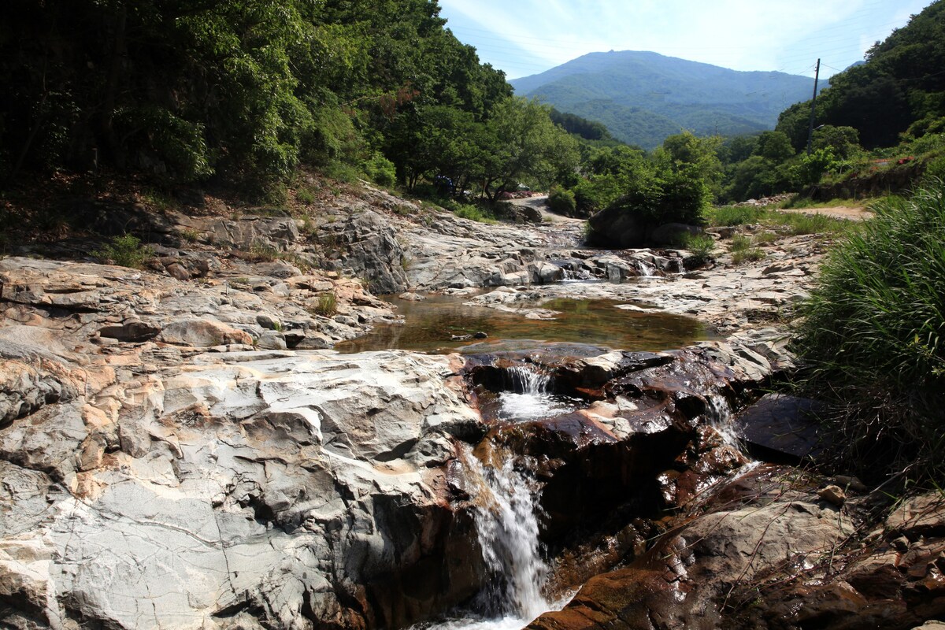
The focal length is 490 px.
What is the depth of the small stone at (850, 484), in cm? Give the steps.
Endpoints: (833, 478), (867, 487)
Real size ~ 29.2 cm
Size in pixels = sqrt((867 - 833)**2 + (487 - 478)**2) = 35 px
Depth = focal length * real size / size in pixels = 490 * 29.2 / 35 = 408.8 cm
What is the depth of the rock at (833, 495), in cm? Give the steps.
Endpoints: (819, 490), (844, 502)
Real size ~ 22.6 cm
Size in pixels = sqrt((844 - 819)**2 + (502 - 490)**2) = 28 px
Depth = focal length * real size / size in pixels = 490 * 22.6 / 28 = 395.5 cm
